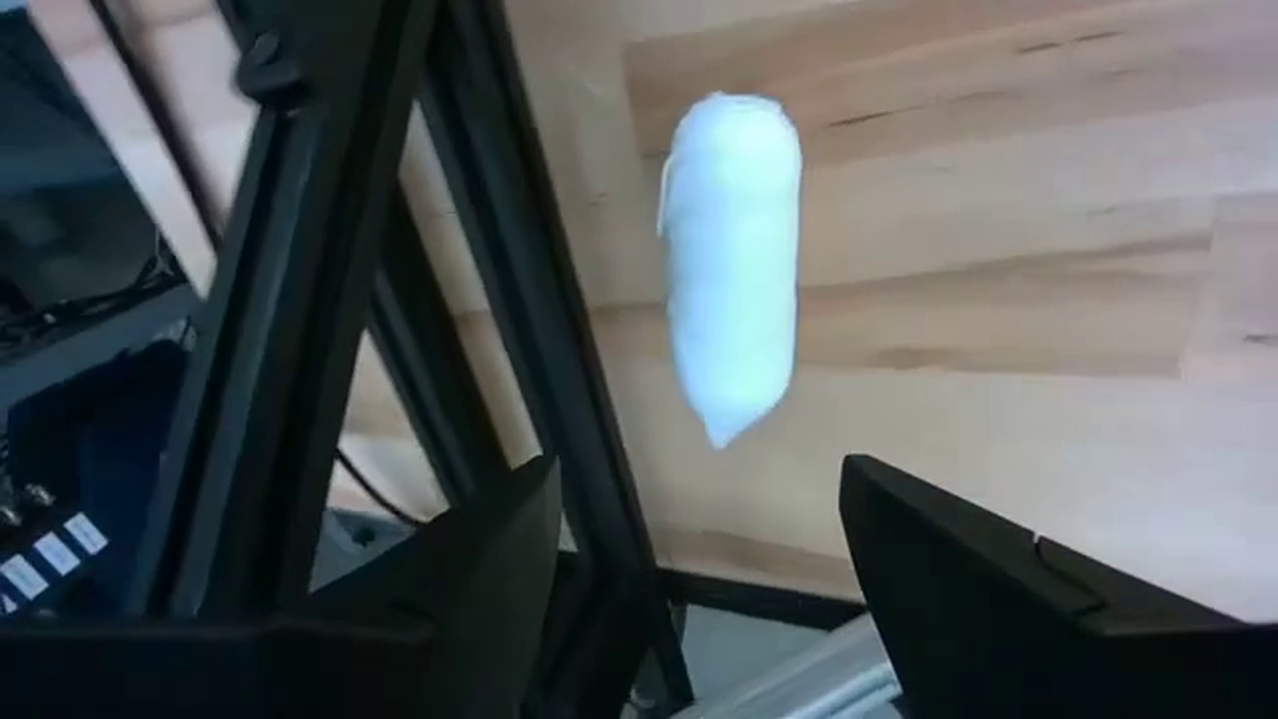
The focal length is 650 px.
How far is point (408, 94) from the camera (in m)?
0.128
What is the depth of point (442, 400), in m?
0.224
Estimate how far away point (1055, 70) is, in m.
0.124
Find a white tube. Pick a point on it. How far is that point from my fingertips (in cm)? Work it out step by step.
Where the fingertips would meet: pixel (704, 478), depth ≈ 11.0 cm
White tube: pixel (729, 264), depth ≈ 14.2 cm
Forward = object depth − fingertip depth = 14.2 − 11.0 = 3.2 cm
Right of the fingertips ≈ 0.8 cm
Down from the fingertips ≈ -4.1 cm
Total distance = √(forward² + right² + down²) = √(3.2² + 0.8² + (-4.1)²) = 5.3 cm
